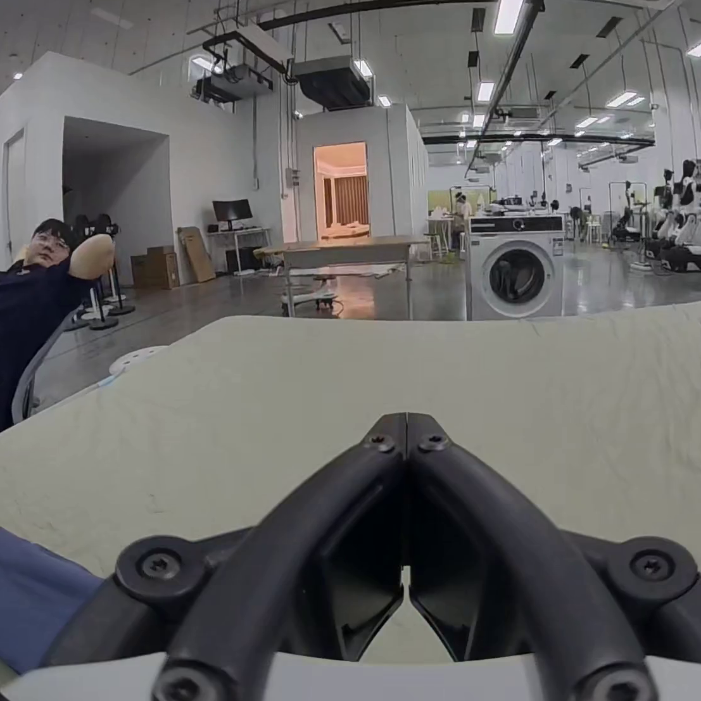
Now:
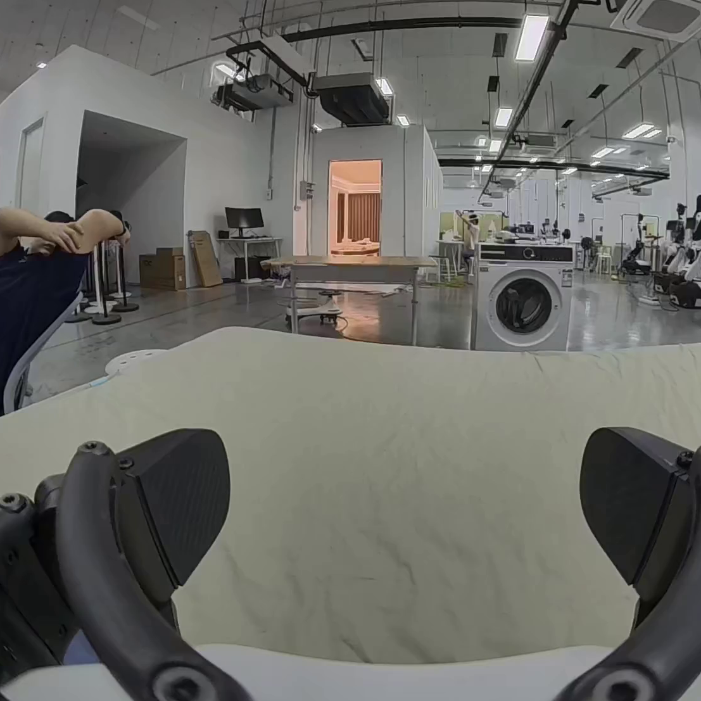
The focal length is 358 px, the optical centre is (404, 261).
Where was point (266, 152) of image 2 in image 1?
[249, 142]
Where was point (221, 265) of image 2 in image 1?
[213, 259]
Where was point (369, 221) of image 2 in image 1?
[357, 204]
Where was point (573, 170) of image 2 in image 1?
[558, 141]
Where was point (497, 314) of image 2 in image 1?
[491, 286]
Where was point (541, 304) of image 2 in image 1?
[533, 275]
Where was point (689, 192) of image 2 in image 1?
[675, 157]
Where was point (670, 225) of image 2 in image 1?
[657, 191]
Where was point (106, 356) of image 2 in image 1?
[107, 360]
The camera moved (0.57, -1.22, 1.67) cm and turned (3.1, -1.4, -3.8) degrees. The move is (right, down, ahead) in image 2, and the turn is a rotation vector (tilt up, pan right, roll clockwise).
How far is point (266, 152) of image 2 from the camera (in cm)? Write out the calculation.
Same point in image 1: (249, 142)
Lens distortion: too large to triangulate
Depth ≈ 648.1 cm
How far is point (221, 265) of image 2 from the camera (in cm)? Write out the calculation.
Same point in image 1: (213, 259)
Lens distortion: too large to triangulate
Depth ≈ 556.2 cm
